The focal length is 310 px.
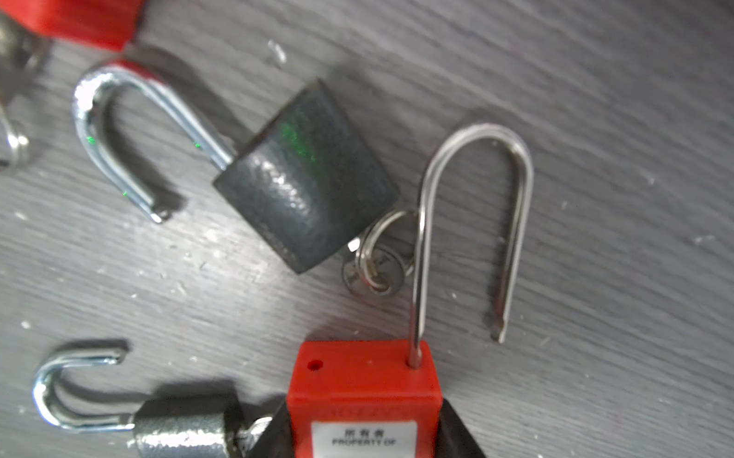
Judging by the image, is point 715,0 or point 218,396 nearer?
point 715,0

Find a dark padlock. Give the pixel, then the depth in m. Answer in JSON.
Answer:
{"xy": [308, 190], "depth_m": 0.065}

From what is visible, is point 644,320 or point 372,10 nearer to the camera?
point 372,10

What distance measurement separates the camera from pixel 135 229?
8.1 centimetres

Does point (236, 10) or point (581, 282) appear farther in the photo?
point (581, 282)

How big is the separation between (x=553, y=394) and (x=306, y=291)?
89 mm

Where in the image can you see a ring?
(368, 264)

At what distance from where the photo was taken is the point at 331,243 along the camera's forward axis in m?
0.069

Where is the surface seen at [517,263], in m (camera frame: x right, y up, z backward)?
(0.042, -0.009, -0.086)

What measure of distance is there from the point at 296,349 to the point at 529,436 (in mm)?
89

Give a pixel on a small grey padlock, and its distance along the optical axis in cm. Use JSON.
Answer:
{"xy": [184, 450], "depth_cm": 9.4}

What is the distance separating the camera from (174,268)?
85 millimetres

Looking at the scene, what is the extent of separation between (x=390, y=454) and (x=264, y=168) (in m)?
0.075

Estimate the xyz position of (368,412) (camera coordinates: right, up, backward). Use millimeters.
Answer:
(0, -43, -77)

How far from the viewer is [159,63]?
6.8cm

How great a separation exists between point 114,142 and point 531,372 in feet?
0.432

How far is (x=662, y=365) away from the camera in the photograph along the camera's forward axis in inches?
3.92

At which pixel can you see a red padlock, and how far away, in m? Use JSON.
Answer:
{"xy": [365, 383], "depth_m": 0.079}

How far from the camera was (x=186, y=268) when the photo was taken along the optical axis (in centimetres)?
8.5

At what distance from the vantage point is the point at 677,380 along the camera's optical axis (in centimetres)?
10.2

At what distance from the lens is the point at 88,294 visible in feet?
0.287
